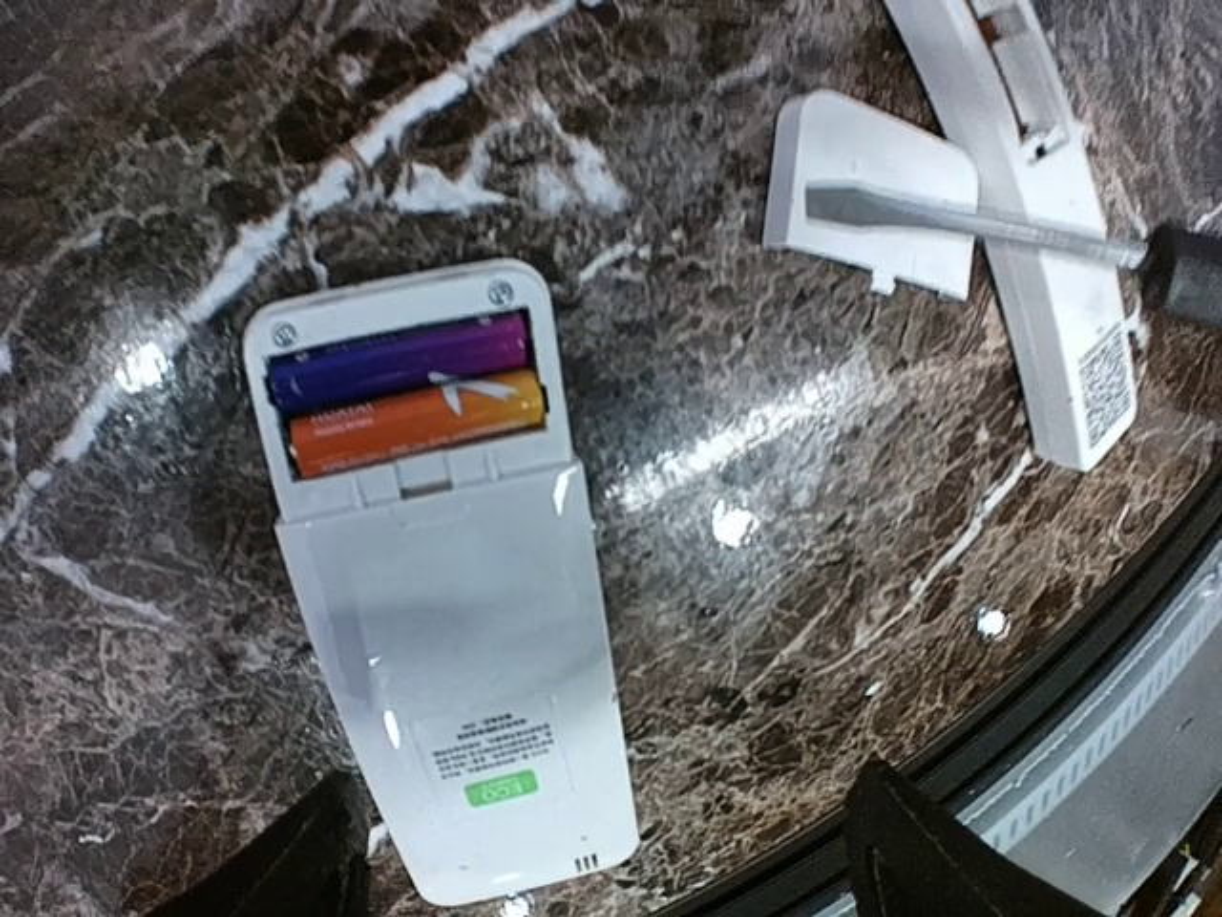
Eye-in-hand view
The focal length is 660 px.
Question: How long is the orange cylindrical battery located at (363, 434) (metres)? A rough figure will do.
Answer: 0.04 metres.

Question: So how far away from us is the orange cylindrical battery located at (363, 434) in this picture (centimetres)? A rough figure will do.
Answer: 10 centimetres.

